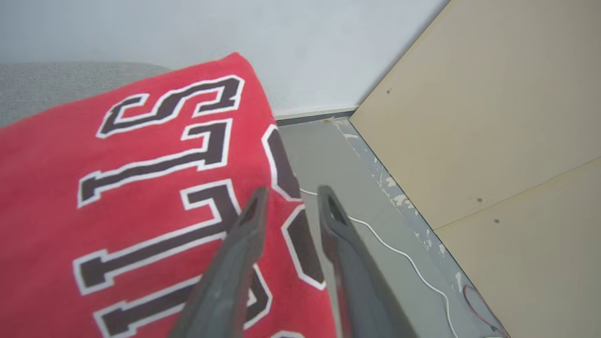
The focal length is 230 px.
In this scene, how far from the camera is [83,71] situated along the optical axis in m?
0.25

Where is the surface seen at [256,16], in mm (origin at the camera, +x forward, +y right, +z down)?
(426, -84, -319)

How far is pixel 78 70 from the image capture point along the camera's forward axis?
24.7cm

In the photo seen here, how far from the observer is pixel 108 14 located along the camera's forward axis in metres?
0.32

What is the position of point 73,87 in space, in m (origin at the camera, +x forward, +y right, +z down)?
(0.230, -0.239, -0.103)

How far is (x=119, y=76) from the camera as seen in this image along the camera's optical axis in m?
0.27

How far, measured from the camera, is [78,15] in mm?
301

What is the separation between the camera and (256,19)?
1.416ft

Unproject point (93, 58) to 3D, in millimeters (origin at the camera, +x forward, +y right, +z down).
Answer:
(352, -334, -204)

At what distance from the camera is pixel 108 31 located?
33.7cm

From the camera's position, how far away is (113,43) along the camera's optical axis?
352 millimetres

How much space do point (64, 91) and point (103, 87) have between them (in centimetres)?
3.5

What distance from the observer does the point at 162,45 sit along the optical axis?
393 millimetres
